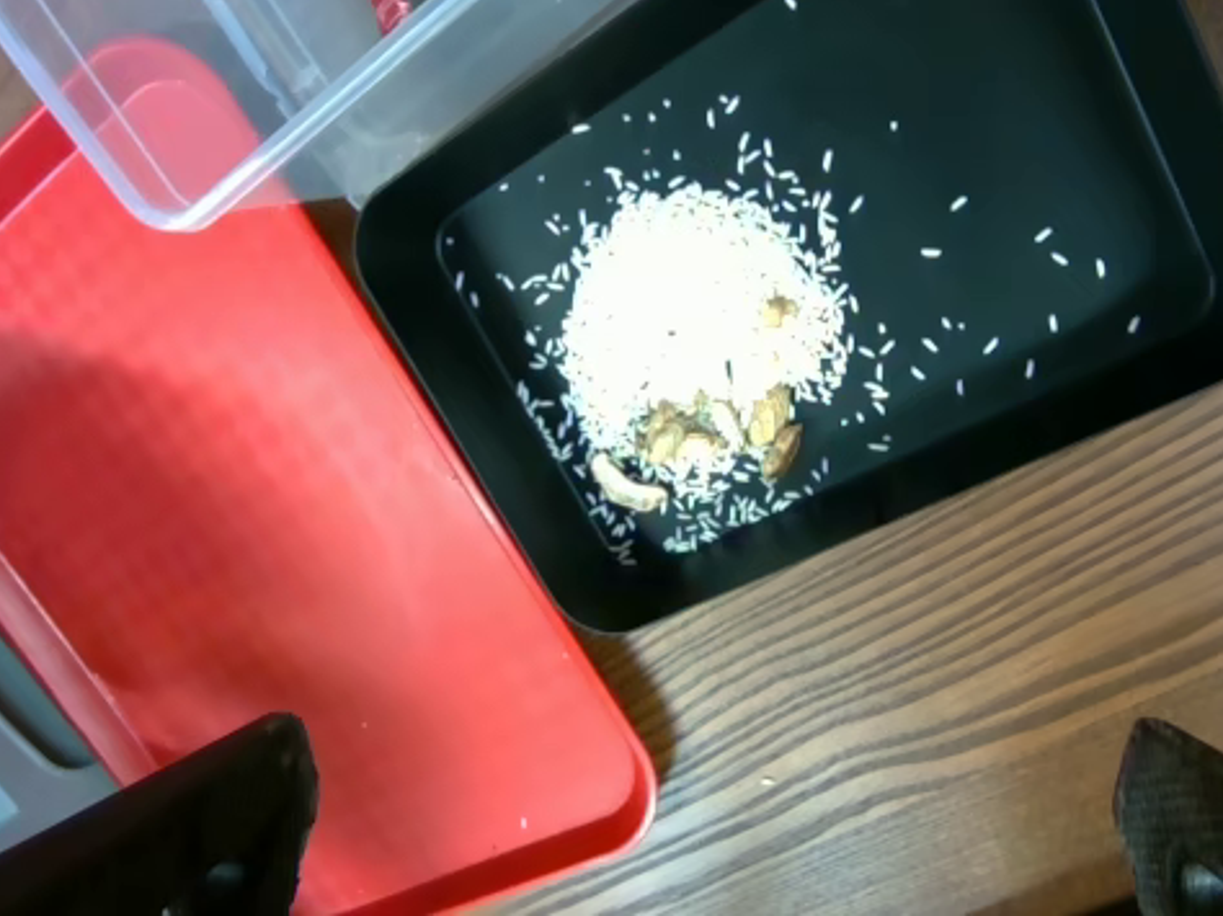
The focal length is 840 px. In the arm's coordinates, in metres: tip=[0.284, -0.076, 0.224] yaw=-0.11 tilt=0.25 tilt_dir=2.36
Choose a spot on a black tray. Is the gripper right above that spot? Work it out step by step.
Black tray: pixel (1046, 89)
Where the gripper would land: (841, 381)
Error right in the image ≈ 0.062 m
Error up in the image ≈ 0.099 m
Image right, in the arm's axes = (cos(yaw), sin(yaw)) = (cos(-0.11), sin(-0.11)) = (0.994, -0.110)
Image up, in the arm's axes = (-sin(yaw), cos(yaw)) = (0.110, 0.994)
Move = error right · image right + error up · image up = 0.062 · (0.994, -0.110) + 0.099 · (0.110, 0.994) = (0.073, 0.092) m
Target = tip + move = (0.284, -0.076) + (0.073, 0.092) = (0.357, 0.016) m
Distance to move = √(0.073² + 0.092²) = 0.117 m
Lined up (within 0.02 m)? 0.117 ≥ 0.02, so no
